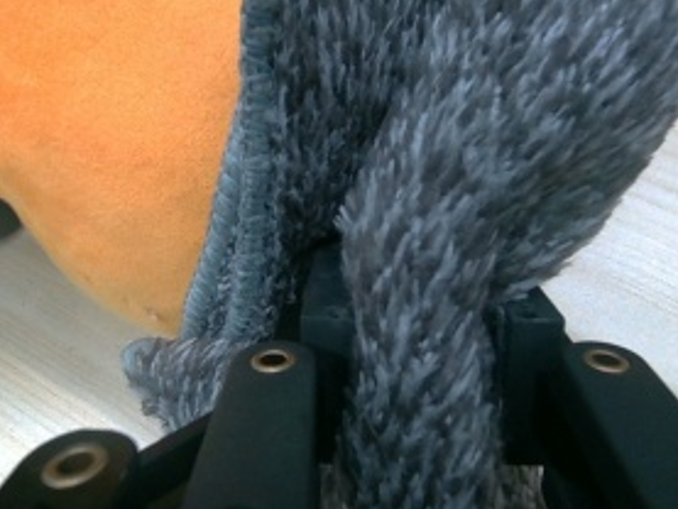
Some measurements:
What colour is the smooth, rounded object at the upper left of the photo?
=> The smooth, rounded object is orange.
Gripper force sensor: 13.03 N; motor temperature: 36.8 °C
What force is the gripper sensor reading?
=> The gripper force sensor reads 13.03 N.
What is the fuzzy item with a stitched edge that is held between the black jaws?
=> A fluffy cloth
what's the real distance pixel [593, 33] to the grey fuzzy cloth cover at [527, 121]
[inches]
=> 0.5 inches
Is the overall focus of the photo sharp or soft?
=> Soft
